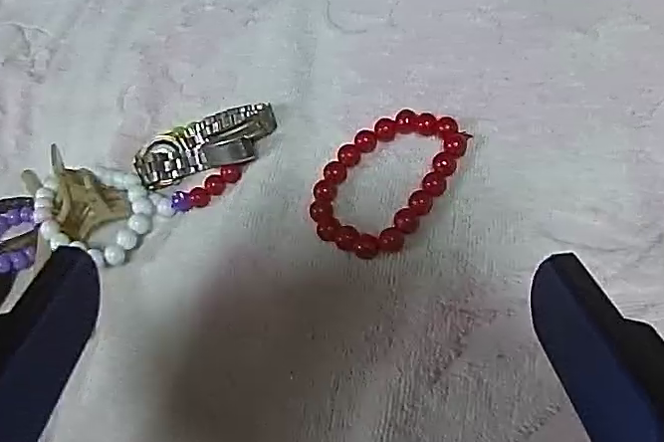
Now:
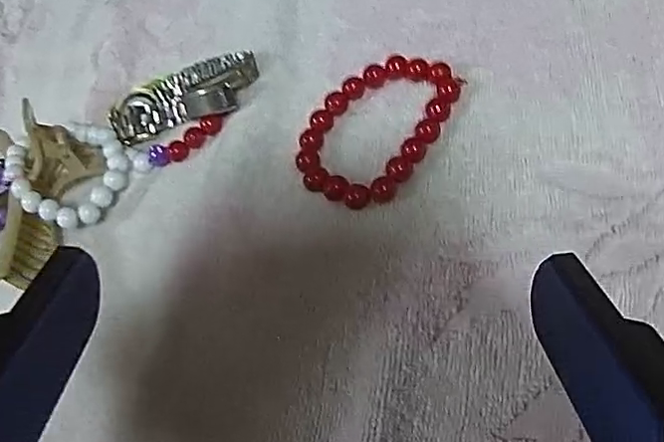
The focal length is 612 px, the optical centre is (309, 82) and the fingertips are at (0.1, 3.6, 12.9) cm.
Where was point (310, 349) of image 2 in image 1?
[319, 386]
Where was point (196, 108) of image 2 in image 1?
[216, 156]
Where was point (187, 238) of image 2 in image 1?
[207, 280]
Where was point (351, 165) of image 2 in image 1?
[362, 216]
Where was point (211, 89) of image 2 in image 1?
[230, 139]
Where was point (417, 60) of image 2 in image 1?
[426, 114]
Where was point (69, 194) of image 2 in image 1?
[95, 236]
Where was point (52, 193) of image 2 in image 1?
[79, 235]
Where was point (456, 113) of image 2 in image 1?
[461, 167]
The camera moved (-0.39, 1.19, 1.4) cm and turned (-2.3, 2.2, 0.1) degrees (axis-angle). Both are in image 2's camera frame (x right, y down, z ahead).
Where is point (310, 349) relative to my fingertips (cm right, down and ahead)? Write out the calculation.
In image 1: (319, 386)
Lens distortion: too large to triangulate
Depth ≈ 18.2 cm
Right of the camera ≈ 0.0 cm
Down from the camera ≈ 8.5 cm
Offset = (right, down, depth) - fingertips = (0.0, 8.5, 18.2) - (0.1, 3.6, 12.9) = (-0.1, 4.9, 5.3) cm
Would the fingertips close on that exact spot? no
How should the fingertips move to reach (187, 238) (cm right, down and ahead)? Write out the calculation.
In image 1: (207, 280)
Lens distortion: too large to triangulate
Depth ≈ 23.0 cm
Right of the camera ≈ -4.7 cm
Down from the camera ≈ 6.1 cm
Offset = (right, down, depth) - fingertips = (-4.7, 6.1, 23.0) - (0.1, 3.6, 12.9) = (-4.8, 2.5, 10.1) cm
Would the fingertips close on that exact spot? no
